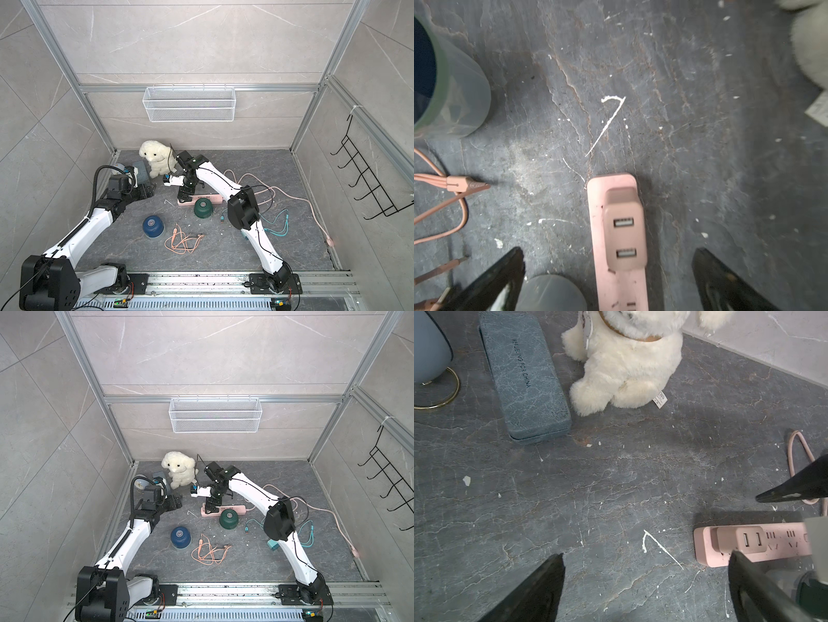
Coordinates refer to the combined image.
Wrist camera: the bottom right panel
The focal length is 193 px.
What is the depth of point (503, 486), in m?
0.21
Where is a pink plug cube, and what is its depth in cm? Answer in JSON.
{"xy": [741, 540], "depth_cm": 20.7}
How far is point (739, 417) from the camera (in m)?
0.38
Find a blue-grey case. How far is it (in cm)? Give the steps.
Position in the image: (524, 378)
Endpoints: (506, 313), (544, 439)
Size in the image = √((544 - 506)² + (439 - 313)²) = 132 px
Real size ≈ 16.1 cm
Depth = focal length · real size / size in the image = 193 · 16.1 / 132 = 23.5 cm
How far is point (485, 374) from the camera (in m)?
0.24
